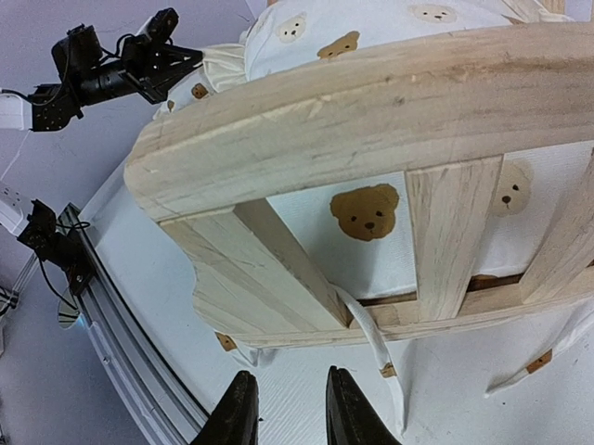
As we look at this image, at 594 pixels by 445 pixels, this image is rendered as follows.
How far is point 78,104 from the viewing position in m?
0.374

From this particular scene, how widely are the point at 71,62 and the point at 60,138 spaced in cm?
36.1

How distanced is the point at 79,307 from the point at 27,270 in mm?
327

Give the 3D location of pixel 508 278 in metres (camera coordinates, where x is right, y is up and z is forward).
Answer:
(0.135, -0.034, 0.165)

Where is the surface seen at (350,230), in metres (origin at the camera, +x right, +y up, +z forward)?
(0.035, -0.004, 0.183)

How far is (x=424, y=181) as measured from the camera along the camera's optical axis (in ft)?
0.238

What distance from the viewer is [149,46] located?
356mm

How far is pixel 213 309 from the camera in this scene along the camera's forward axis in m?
0.170

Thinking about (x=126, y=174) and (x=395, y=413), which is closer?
(x=126, y=174)

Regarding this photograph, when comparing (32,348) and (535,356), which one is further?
(32,348)

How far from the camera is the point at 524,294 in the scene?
157 mm

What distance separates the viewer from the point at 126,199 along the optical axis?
2.051 ft

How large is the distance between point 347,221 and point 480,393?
222mm

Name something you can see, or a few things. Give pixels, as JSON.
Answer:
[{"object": "loose tie", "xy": [367, 329]}]

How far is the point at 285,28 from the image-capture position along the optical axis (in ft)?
0.915

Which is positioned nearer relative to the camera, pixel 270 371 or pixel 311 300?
pixel 311 300

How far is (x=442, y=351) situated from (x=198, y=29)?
89.8 cm

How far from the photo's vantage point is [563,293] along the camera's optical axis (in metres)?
0.147
